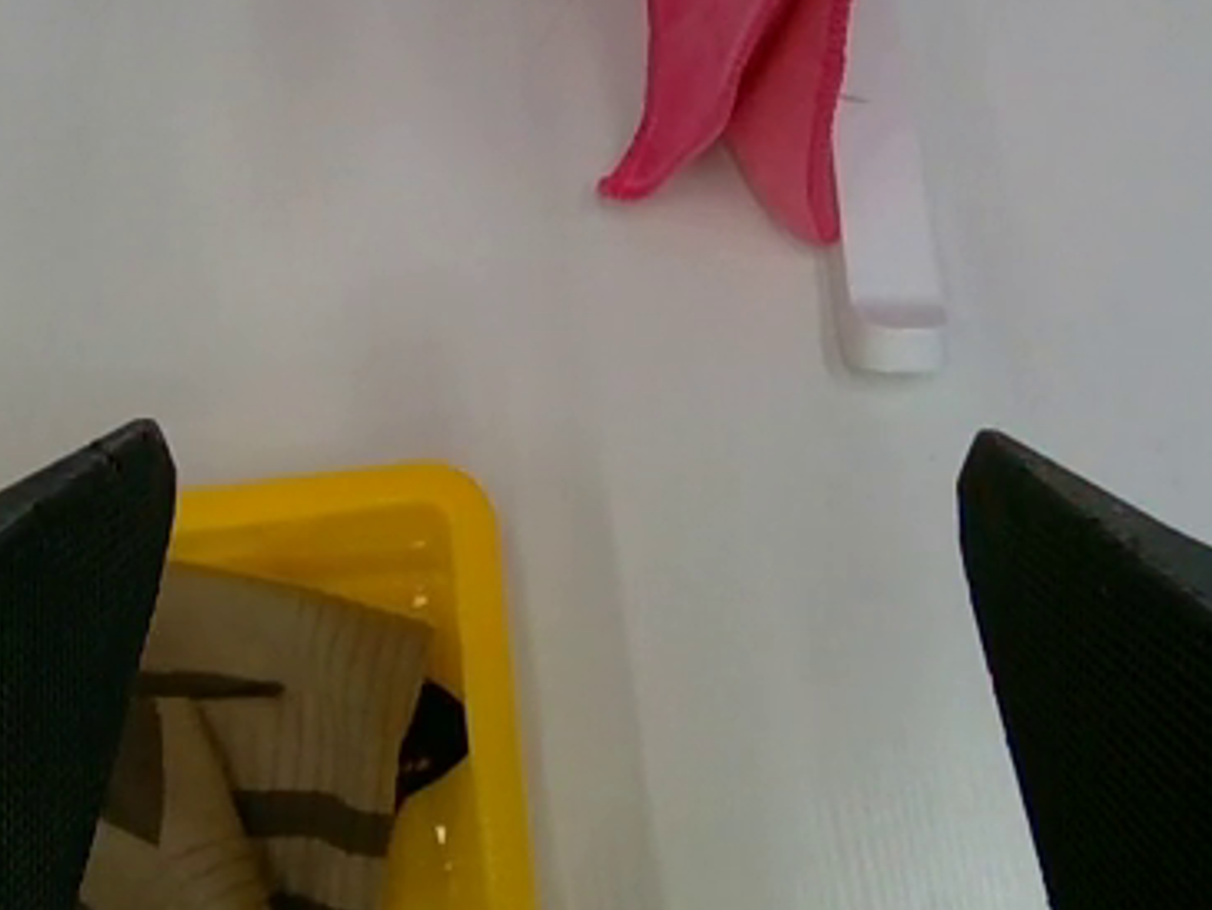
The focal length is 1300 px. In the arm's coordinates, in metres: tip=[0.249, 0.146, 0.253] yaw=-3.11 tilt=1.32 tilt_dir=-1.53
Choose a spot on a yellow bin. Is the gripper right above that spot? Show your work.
Yellow bin: at (393, 536)
Spot straight below the gripper: (609, 740)
Gap right in the image ≈ -0.057 m
Gap up in the image ≈ 0.047 m
Image right, in the arm's axes = (cos(yaw), sin(yaw)) = (cos(-3.11), sin(-3.11)) = (-1.000, -0.032)
Image up, in the arm's axes = (-sin(yaw), cos(yaw)) = (0.032, -1.000)
Move = gap right * image right + gap up * image up = -0.057 * (-1.000, -0.032) + 0.047 * (0.032, -1.000) = (0.059, -0.045) m
Target = tip + move = (0.249, 0.146) + (0.059, -0.045) = (0.308, 0.101) m
Distance to move = sqrt(0.059^2 + (-0.045)^2) = 0.074 m
Lined up (within 0.02 m)? 0.074 >= 0.02, so no
